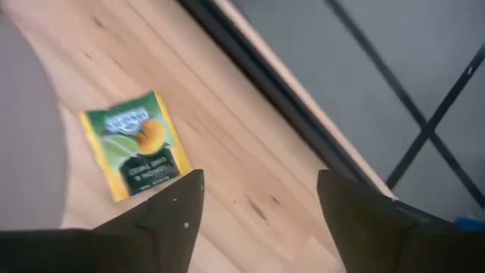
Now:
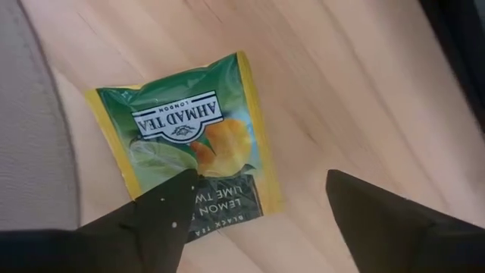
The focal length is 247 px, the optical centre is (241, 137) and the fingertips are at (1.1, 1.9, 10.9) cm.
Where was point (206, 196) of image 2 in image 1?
[145, 166]
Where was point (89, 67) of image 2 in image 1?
[79, 102]
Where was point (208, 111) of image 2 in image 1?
[142, 116]
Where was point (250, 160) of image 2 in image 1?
[166, 140]
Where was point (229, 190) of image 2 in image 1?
[158, 160]
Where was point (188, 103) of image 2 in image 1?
[132, 112]
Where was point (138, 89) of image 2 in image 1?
[106, 109]
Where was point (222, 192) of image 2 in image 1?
[154, 162]
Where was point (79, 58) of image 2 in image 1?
[73, 98]
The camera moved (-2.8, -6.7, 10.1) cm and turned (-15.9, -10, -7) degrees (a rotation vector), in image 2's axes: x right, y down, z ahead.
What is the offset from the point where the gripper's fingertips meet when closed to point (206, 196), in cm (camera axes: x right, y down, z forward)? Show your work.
Match in image 1: (145, 166)
Lens distortion: small
Without the rotation = (145, 166) rotated by (15.9, 10, 7) degrees = (193, 88)
Parallax in y = 88 - 196 = -108 px
Pixels from centre = 88 - 137 = -49 px
Depth = (focal length * move down - pixels from centre * move ahead) / parallax = (247 * (-6.7) - (-49) * 10.1) / (-108) = (-1654.9 - (-494.9)) / (-108) = -1160 / (-108) = 10.7 cm
Right of the camera = (x - centre x) * depth / focal length = (206 - 241) * 10.7 / 247 = -1.5 cm
Down from the camera = (y - centre y) * depth / focal length = (196 - 137) * 10.7 / 247 = 2.6 cm
From the fingertips = (right, down, depth) - fingertips = (-1.5, 2.6, 10.7) - (1.1, 1.9, 10.9) = (-2.6, 0.7, -0.2) cm
If I closed now, would that point be between the fingertips? maybe
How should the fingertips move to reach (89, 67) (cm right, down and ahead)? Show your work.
Match in image 1: (79, 102)
Lens distortion: small
Without the rotation = (79, 102) rotated by (15.9, 10, 7) degrees = (133, 17)
Parallax in y = 17 - 67 = -50 px
Pixels from centre = 17 - 137 = -120 px
Depth = (focal length * move down - pixels from centre * move ahead) / parallax = (247 * (-6.7) - (-120) * 10.1) / (-50) = (-1654.9 - (-1212)) / (-50) = -442.9 / (-50) = 8.9 cm
Right of the camera = (x - centre x) * depth / focal length = (89 - 241) * 8.9 / 247 = -5.5 cm
Down from the camera = (y - centre y) * depth / focal length = (67 - 137) * 8.9 / 247 = -2.5 cm
From the fingertips = (right, down, depth) - fingertips = (-5.5, -2.5, 8.9) - (1.1, 1.9, 10.9) = (-6.6, -4.4, -2.0) cm
If I closed now, would that point be between the fingertips? no
